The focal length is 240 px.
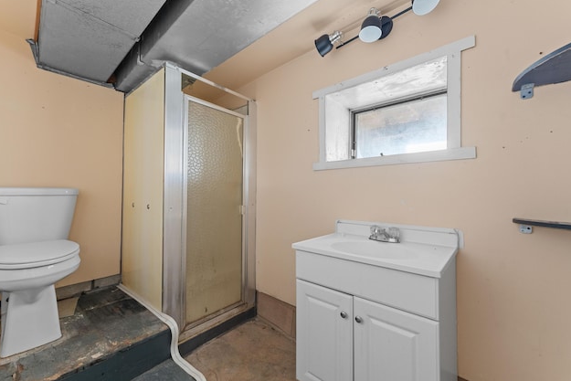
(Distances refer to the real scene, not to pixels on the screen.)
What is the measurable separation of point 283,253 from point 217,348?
2.58 feet

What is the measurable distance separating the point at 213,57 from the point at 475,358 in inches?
88.9

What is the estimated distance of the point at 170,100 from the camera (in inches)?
62.9

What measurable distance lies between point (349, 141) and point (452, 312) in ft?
4.01

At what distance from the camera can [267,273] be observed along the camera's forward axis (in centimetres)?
205

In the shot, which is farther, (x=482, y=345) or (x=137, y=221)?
(x=137, y=221)

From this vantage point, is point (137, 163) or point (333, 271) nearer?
point (333, 271)

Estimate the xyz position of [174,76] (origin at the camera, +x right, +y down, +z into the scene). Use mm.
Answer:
(-760, -783, 1623)

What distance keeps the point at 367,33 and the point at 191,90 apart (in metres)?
1.51

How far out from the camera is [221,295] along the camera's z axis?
1.91 m

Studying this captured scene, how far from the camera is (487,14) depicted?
112cm

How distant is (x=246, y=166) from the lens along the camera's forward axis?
2098mm

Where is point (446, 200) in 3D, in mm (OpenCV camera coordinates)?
(815, 51, 1226)

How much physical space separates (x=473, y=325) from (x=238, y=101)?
2261 mm

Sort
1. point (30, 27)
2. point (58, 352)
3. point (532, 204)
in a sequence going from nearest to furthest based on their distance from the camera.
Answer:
point (532, 204) → point (58, 352) → point (30, 27)

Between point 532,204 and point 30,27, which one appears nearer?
point 532,204

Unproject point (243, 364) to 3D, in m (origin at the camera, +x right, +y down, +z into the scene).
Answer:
(-0.27, 1.09, 1.50)

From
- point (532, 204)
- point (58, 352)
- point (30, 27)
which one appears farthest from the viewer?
point (30, 27)

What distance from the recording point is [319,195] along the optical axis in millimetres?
1726

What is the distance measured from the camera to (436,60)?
4.12 ft

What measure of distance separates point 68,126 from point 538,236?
9.79ft

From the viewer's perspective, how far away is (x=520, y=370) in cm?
104

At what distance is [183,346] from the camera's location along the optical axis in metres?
1.56
